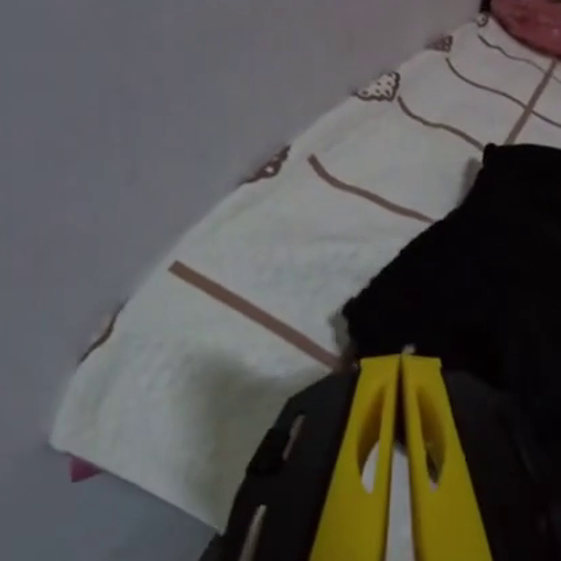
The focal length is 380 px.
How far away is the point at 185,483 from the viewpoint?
339mm

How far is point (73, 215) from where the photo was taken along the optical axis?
0.312m

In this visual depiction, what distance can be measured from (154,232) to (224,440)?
0.219 meters

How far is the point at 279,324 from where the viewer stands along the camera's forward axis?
390mm

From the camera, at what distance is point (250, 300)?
0.398 metres

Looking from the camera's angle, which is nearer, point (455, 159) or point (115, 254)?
point (115, 254)

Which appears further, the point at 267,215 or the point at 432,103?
the point at 432,103

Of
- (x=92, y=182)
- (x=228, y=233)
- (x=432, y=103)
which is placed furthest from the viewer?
(x=432, y=103)

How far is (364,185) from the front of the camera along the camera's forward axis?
19.28 inches

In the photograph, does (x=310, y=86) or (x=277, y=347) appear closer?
(x=277, y=347)

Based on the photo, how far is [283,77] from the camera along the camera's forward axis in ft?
1.412

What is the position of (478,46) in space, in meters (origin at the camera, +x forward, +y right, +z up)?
(0.736, 0.410, 0.579)

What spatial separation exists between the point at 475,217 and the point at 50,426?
20.84 inches

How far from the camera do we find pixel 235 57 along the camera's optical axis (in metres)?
0.364

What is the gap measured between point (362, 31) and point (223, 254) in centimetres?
37.3

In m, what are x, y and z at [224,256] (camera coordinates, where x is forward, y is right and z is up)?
(0.418, -0.061, 0.026)

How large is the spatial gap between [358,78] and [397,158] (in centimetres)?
14.6

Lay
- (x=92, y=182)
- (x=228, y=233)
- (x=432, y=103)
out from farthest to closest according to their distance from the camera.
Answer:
(x=432, y=103), (x=228, y=233), (x=92, y=182)

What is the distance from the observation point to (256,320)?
1.283 feet

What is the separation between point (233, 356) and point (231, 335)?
2.2cm

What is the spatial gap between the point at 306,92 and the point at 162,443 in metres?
0.442

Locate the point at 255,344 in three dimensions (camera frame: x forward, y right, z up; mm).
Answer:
(382, -26, -63)

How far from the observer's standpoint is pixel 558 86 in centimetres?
67.1
